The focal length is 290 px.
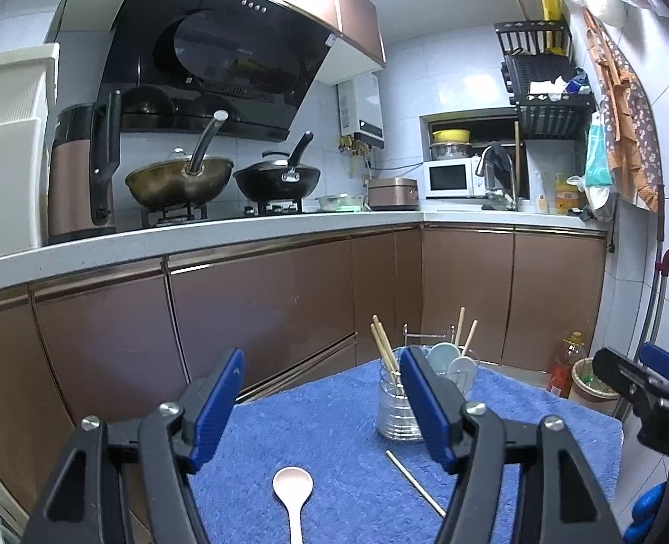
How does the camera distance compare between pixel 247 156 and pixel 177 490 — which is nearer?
pixel 177 490

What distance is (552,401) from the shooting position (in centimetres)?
39.3

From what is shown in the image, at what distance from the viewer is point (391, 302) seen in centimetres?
114.4

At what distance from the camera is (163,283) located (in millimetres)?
447

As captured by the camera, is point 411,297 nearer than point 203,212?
No

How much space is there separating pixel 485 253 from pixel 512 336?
1.342 feet

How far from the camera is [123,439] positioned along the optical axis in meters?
0.059

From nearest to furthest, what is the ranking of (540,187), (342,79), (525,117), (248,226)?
(248,226), (525,117), (540,187), (342,79)

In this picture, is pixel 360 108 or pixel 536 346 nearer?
pixel 536 346

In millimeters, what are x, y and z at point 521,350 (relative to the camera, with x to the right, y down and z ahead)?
(875, 363, 1113)

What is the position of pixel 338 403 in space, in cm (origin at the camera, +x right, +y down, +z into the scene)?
(0.9, 24.4, 50.0)

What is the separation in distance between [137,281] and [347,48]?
1.353 meters

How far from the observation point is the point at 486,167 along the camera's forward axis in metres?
1.397

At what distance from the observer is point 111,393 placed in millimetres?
362

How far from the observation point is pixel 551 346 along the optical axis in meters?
1.010

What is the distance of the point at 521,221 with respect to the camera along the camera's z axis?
1036 millimetres

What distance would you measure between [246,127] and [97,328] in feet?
3.429

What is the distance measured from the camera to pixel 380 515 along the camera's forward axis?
0.834 ft

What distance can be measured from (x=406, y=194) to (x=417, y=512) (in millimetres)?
1658

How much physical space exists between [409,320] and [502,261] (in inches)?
20.19

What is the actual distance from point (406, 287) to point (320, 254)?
60.8cm

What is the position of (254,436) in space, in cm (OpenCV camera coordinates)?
(-12.7, 26.8, 40.3)

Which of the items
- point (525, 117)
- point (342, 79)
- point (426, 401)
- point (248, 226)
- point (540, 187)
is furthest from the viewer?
point (342, 79)
